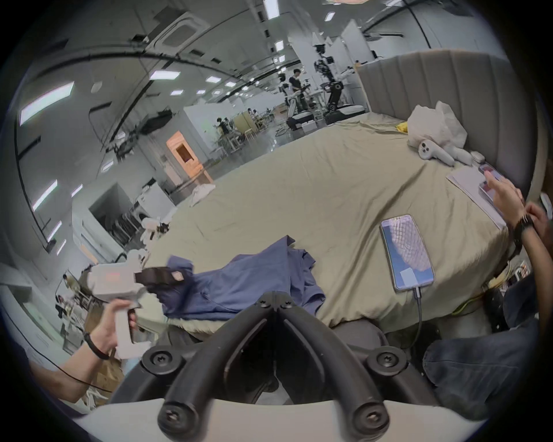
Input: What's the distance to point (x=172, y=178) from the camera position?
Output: Its depth is about 260.4 inches.
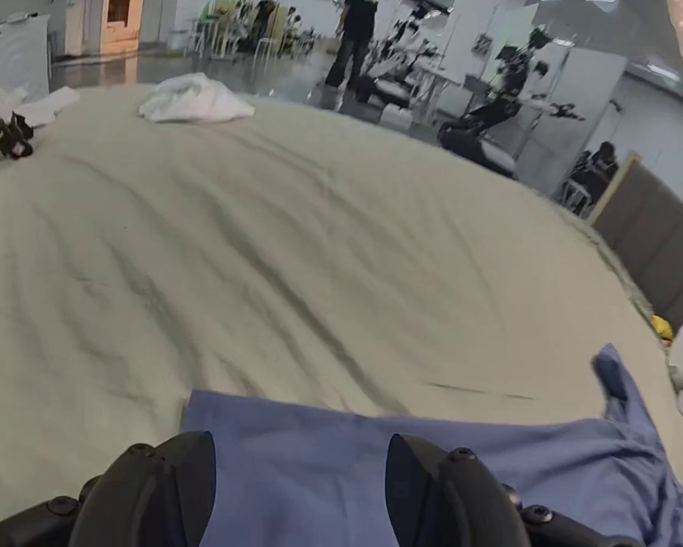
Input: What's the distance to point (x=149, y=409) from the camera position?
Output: Its depth is about 5.9 inches.
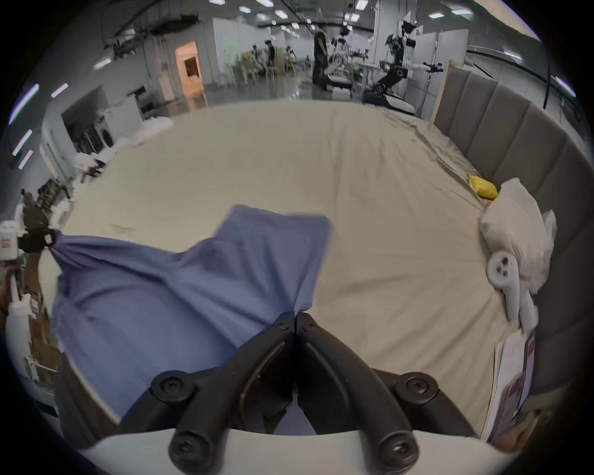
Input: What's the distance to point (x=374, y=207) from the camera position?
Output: Its depth is about 10.1 inches.
